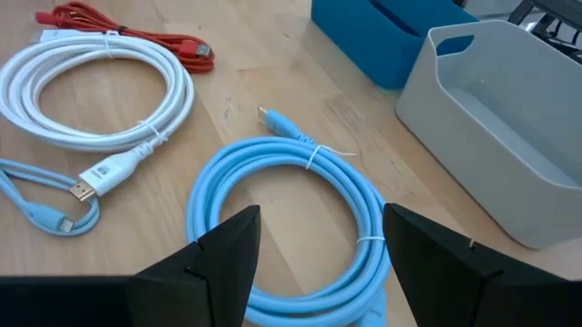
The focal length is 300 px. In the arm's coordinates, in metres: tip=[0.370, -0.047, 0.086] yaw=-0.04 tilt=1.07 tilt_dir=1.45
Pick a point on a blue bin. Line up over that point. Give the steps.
Blue bin: at (376, 28)
Spot straight below the gripper: (287, 291)
Error right in the image ≈ 0.079 m
Error up in the image ≈ 0.243 m
Image right, in the arm's axes = (cos(yaw), sin(yaw)) = (cos(-0.04), sin(-0.04)) = (0.999, -0.040)
Image up, in the arm's axes = (-sin(yaw), cos(yaw)) = (0.040, 0.999)
Move = error right × image right + error up × image up = 0.079 × (0.999, -0.040) + 0.243 × (0.040, 0.999) = (0.089, 0.240) m
Goal = tip + move = (0.370, -0.047) + (0.089, 0.240) = (0.459, 0.193) m
Distance to move = √(0.089² + 0.240²) = 0.256 m
Already lined up (within 0.02 m)? 0.256 ≥ 0.02, so no
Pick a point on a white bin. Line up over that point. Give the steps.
White bin: at (489, 107)
Spot straight below the gripper: (287, 291)
Error right in the image ≈ 0.228 m
Error up in the image ≈ 0.209 m
Image right, in the arm's axes = (cos(yaw), sin(yaw)) = (cos(-0.04), sin(-0.04)) = (0.999, -0.040)
Image up, in the arm's axes = (-sin(yaw), cos(yaw)) = (0.040, 0.999)
Move = error right × image right + error up × image up = 0.228 × (0.999, -0.040) + 0.209 × (0.040, 0.999) = (0.236, 0.200) m
Goal = tip + move = (0.370, -0.047) + (0.236, 0.200) = (0.606, 0.153) m
Distance to move = √(0.236² + 0.200²) = 0.309 m
Already lined up (within 0.02 m)? 0.309 ≥ 0.02, so no
